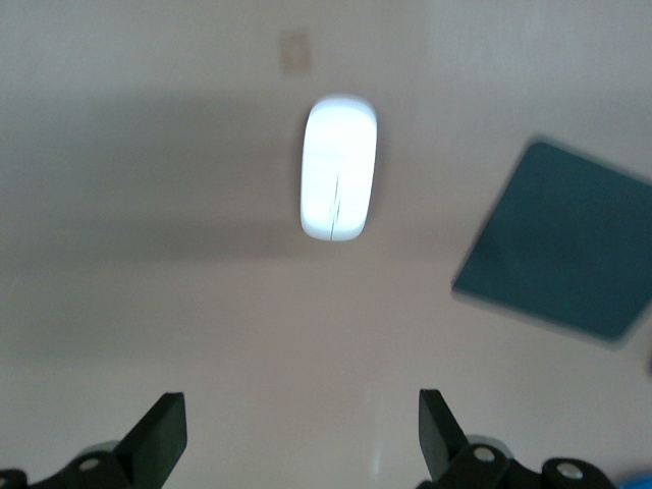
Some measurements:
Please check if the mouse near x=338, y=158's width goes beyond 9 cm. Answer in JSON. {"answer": false}
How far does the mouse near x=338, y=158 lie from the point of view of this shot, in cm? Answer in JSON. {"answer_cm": 32.0}
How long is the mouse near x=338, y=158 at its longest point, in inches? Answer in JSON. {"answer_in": 4.9}
